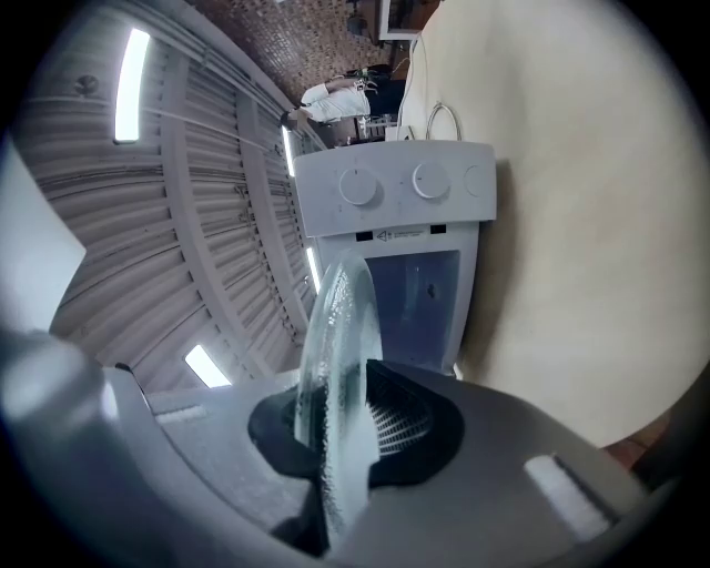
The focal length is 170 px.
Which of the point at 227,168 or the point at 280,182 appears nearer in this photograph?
the point at 227,168

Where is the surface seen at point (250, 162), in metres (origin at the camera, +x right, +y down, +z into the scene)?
(-1.819, -1.935, 2.129)

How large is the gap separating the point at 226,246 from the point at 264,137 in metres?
2.503

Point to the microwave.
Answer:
(398, 256)

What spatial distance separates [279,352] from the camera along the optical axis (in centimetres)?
286.8

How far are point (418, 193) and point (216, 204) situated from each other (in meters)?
2.695

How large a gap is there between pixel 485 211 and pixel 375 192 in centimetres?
13.0

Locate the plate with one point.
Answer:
(340, 365)

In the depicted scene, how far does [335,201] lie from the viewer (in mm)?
166

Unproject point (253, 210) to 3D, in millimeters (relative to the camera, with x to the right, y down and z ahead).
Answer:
(-1843, -1198, 2477)

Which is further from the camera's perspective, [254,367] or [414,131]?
[254,367]

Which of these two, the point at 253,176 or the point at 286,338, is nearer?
the point at 253,176

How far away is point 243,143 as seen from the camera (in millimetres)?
1980

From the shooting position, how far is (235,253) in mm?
2107

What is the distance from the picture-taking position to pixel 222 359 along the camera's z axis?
64.55 inches

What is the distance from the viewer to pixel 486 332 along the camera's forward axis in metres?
0.239

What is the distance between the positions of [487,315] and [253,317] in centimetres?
290.5

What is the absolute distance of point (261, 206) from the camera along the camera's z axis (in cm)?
246.0

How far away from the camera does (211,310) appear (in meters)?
1.549
